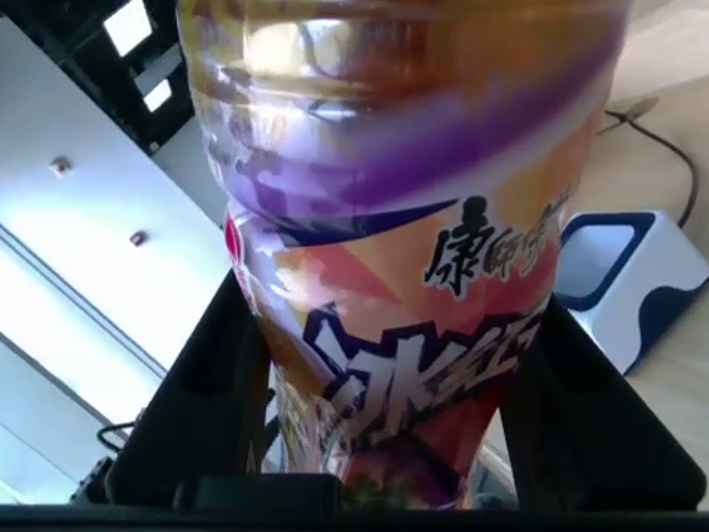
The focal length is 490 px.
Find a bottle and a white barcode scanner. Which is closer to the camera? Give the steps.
Bottle: pixel (397, 110), depth ≈ 5.8 cm
White barcode scanner: pixel (635, 272), depth ≈ 32.9 cm
Comparison: 5.8 < 32.9
Answer: bottle
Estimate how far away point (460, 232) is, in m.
0.068
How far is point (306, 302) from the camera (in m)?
0.076
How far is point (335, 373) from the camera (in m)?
0.082
